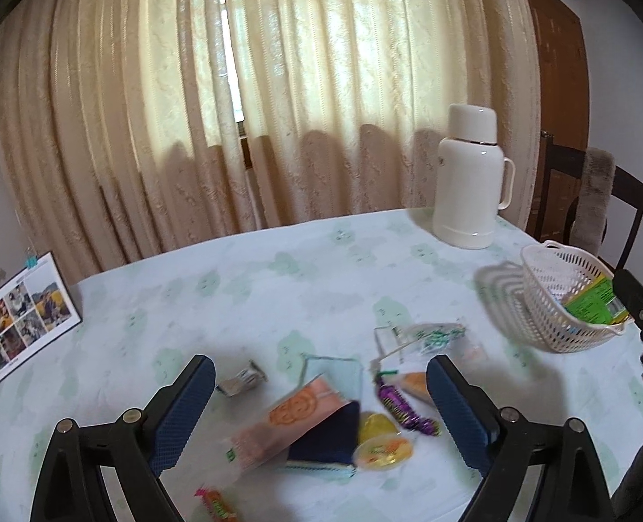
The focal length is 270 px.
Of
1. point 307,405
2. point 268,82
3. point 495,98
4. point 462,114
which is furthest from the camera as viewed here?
point 495,98

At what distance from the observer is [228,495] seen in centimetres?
14.7

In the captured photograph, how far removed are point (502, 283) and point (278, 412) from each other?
0.34 metres

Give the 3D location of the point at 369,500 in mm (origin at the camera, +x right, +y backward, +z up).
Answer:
(36, -141, -176)

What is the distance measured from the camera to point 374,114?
866 mm

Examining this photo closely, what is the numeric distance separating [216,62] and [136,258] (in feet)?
2.37

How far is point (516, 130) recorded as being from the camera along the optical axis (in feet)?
2.86

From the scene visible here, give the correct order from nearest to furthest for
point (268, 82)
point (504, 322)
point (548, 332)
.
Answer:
1. point (548, 332)
2. point (504, 322)
3. point (268, 82)

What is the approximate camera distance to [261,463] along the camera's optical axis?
0.545 ft

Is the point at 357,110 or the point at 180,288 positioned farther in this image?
the point at 357,110

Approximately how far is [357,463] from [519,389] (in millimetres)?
175

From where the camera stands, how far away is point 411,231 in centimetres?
48.8

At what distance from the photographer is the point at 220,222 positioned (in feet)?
2.77

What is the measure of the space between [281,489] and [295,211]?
2.600 ft

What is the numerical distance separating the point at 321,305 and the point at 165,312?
0.23m

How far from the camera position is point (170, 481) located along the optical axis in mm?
150

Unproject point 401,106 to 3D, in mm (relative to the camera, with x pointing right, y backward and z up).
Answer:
(267, -793, 529)

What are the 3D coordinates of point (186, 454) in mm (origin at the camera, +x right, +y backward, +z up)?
(-121, -176, -169)

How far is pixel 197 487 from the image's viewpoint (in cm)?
14.9

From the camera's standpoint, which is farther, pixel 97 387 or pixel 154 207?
pixel 154 207

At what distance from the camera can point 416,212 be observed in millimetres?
536

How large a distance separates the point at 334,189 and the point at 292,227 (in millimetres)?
531

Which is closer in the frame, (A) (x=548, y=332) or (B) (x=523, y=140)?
(A) (x=548, y=332)
